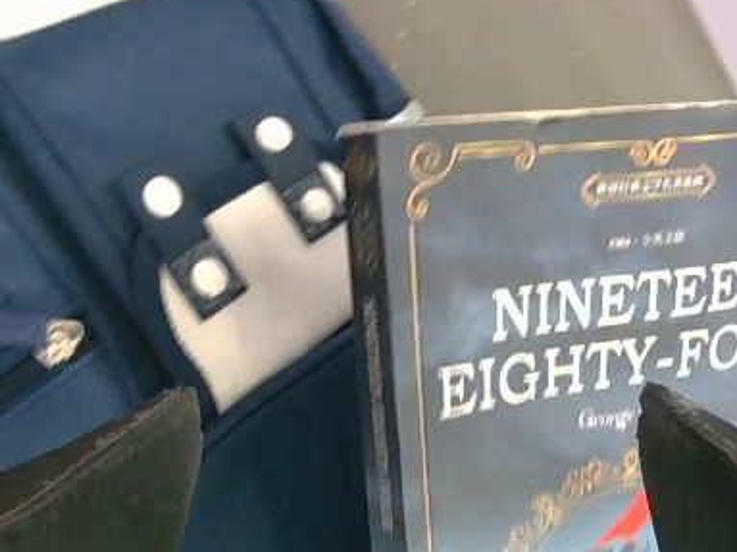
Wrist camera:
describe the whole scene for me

A close, slightly blurry wrist-camera view shows a navy fabric item, possibly a bag, with a cream panel, two snap straps and a zipper pull on the left. On the right is a dark grey book with a gold decorative border and white title lettering, partly cut off by the frame. Dark gripper fingers poke in at the lower left and right, and a plain greyish-beige surface is visible at the top.

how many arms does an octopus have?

An octopus has eight arms.

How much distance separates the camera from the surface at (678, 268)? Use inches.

around 7.8 inches

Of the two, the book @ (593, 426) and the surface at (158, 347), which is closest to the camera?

the book @ (593, 426)

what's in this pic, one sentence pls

A dark copy of Nineteen Eighty-Four with gold trim sits against a navy blue fabric item with snap straps, with two dark gripper fingers at the bottom edges.

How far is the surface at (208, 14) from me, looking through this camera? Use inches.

around 12.4 inches

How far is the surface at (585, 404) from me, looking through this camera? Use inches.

around 7.8 inches

